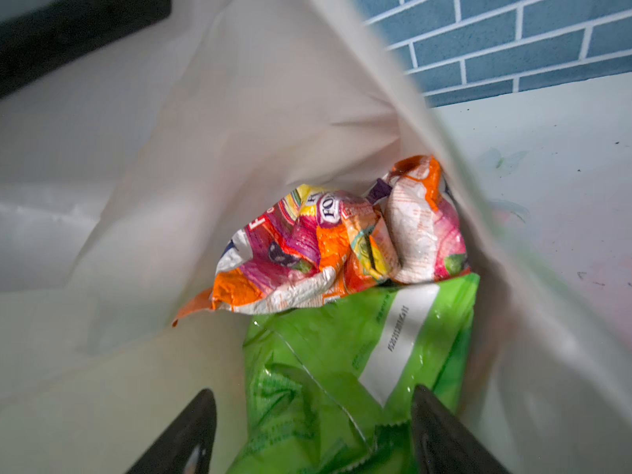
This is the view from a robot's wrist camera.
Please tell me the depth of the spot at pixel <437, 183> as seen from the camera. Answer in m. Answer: Roughly 0.149 m
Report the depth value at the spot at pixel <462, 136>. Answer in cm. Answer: Roughly 38.0 cm
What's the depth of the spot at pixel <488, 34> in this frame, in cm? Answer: Roughly 35.7 cm
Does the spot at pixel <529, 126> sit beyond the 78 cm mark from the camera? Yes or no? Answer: No
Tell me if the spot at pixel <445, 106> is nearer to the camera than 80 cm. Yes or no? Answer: Yes
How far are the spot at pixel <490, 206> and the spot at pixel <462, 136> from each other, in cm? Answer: Roughly 12.0 cm
